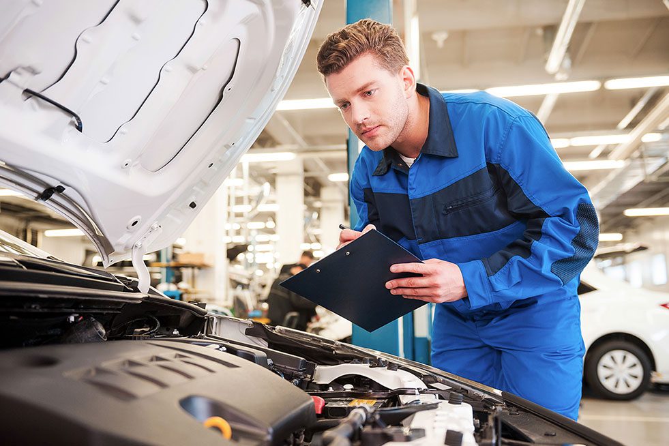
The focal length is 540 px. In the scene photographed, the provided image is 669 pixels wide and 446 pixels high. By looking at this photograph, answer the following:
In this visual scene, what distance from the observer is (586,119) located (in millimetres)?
9836

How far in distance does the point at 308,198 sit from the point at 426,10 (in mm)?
9662

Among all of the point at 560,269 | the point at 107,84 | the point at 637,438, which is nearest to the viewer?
the point at 107,84

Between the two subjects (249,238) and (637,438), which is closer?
(637,438)

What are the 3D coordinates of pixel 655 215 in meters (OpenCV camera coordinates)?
(9.83, -0.24, 16.55)

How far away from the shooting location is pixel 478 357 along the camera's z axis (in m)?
1.67

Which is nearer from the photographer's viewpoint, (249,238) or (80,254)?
(249,238)

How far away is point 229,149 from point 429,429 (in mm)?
984

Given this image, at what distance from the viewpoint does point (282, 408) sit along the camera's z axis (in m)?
0.80

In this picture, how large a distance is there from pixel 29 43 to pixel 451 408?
3.50 ft

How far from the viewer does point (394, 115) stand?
158 cm

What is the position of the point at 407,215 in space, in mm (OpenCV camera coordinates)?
(237, -23, 1750)

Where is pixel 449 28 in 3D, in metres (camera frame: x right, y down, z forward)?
(1.34, -2.28, 6.31)

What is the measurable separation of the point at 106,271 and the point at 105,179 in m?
0.23

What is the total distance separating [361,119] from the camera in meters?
1.55

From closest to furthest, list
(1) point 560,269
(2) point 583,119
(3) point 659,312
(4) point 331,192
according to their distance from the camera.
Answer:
(1) point 560,269 < (3) point 659,312 < (2) point 583,119 < (4) point 331,192

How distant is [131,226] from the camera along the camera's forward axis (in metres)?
1.45

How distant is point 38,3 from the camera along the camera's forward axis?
930 millimetres

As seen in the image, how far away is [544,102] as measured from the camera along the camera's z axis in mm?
7992

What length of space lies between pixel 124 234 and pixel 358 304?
0.69 metres

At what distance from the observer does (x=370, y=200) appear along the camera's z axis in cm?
190

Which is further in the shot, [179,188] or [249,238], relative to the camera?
[249,238]

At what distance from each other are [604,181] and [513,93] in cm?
601
